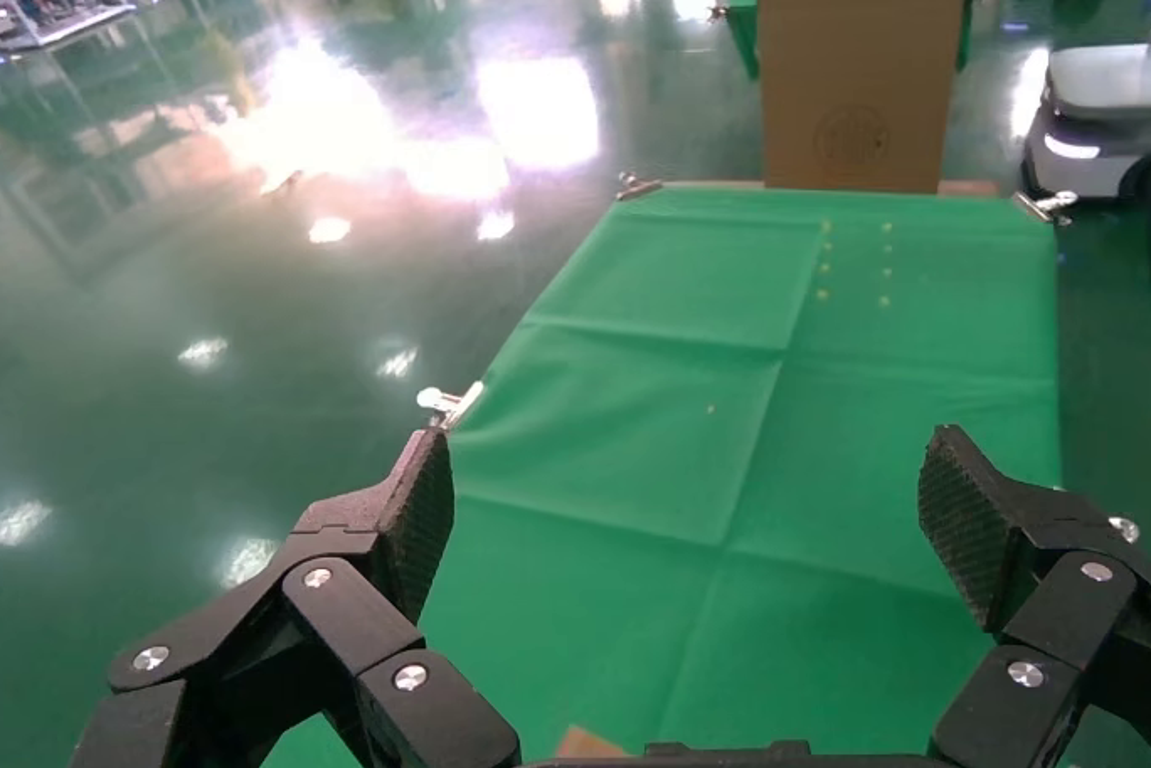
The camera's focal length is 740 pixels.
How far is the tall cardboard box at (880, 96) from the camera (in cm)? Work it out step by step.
Actual size ≈ 34.2 cm
Edges: (763, 96), (949, 96)
Size in pixels = 949 - 763 = 186 px
Depth = focal length * actual size / size in pixels = 740 * 34.2 / 186 = 136.1 cm
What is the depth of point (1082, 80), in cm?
179.7
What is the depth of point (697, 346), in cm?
76.2
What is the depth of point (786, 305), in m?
0.789
